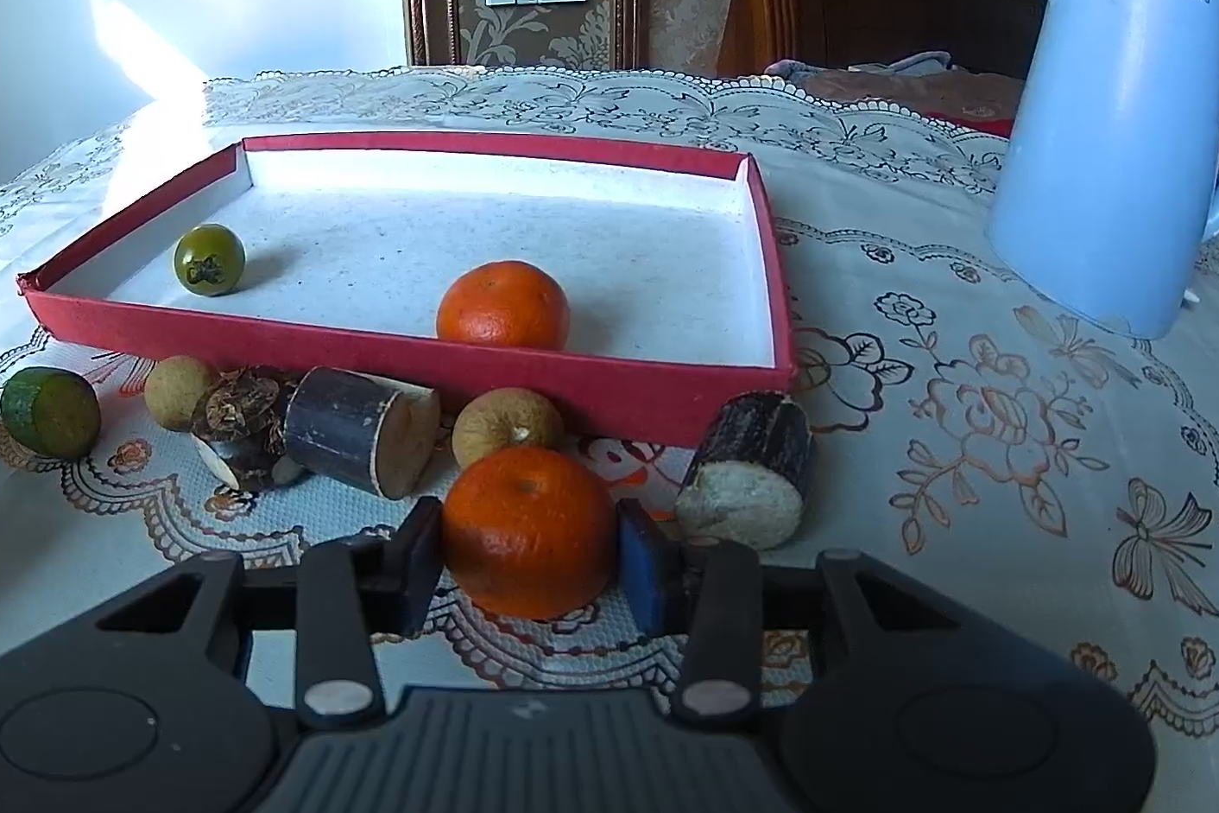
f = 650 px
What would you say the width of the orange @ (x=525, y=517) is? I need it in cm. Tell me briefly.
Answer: It's about 3.4 cm across.
